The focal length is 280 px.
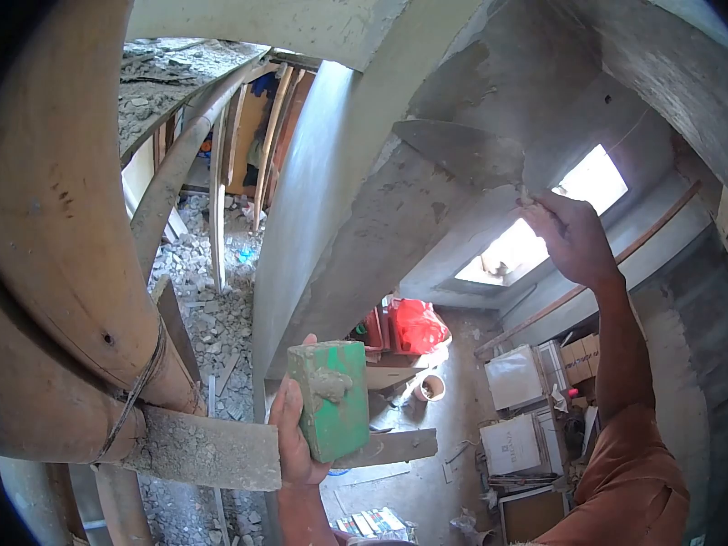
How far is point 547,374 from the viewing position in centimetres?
227.8

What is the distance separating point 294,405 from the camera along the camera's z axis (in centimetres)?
24.5

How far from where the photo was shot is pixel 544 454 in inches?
68.21

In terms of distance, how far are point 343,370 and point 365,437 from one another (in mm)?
88

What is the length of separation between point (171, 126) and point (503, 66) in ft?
8.405

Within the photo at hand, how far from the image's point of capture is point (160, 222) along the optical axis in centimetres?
31.9

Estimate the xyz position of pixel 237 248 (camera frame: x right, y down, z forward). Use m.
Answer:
(-1.328, -0.266, 2.726)

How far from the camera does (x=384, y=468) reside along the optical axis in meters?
1.750

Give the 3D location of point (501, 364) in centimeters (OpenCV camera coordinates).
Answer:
(190.8, 127.1, 342.3)

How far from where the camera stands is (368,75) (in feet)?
1.264

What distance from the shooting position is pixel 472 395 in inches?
98.89

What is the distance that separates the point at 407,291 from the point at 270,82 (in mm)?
2073

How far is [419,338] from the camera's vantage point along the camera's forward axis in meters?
1.580

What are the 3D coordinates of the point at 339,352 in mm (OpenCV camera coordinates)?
(-25, 79, 272)

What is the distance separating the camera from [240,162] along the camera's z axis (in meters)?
2.528
